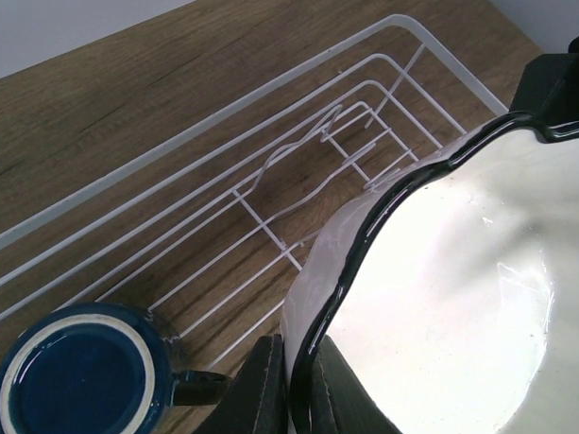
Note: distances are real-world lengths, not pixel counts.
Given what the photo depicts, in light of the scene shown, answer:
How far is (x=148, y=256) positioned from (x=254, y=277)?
0.09 m

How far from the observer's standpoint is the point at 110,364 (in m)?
0.19

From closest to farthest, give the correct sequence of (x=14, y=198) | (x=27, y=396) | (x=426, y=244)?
(x=426, y=244)
(x=27, y=396)
(x=14, y=198)

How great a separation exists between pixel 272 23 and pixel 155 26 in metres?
0.13

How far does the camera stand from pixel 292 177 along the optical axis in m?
0.36

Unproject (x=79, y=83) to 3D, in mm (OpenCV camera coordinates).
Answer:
(-201, -128, 355)

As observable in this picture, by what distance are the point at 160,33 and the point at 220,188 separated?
19.3cm

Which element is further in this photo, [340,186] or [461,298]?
[340,186]

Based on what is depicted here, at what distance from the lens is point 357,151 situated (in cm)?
38.4

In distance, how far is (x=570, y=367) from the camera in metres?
0.14

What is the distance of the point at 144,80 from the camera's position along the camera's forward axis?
371 mm

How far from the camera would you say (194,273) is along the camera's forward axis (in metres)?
0.31

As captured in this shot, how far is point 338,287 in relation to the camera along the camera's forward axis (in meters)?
0.08

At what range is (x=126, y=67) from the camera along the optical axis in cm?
37.2

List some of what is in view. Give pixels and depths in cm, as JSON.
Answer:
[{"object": "mug", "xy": [76, 380], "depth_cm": 18.3}]

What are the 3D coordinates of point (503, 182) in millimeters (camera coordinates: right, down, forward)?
(73, -12, 124)

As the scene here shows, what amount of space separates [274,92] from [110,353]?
303 millimetres

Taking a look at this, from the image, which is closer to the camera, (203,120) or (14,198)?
(14,198)
